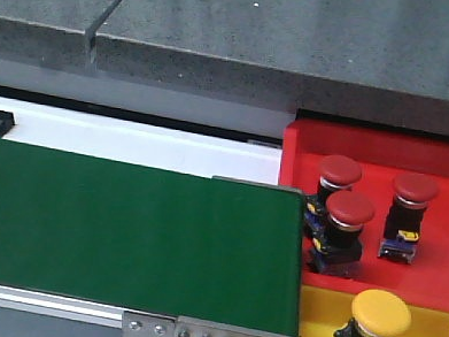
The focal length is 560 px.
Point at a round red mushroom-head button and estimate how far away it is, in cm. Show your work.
Position in the image: (419, 188)
Endpoints: (394, 187), (438, 187)
Size in pixels = 438 - 394 = 44 px
Real size ~ 3.6 cm
Depth = focal length * real size / size in pixels = 560 * 3.6 / 44 = 45.8 cm
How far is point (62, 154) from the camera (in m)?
0.457
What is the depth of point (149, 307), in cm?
35.3
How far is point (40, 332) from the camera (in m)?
0.414
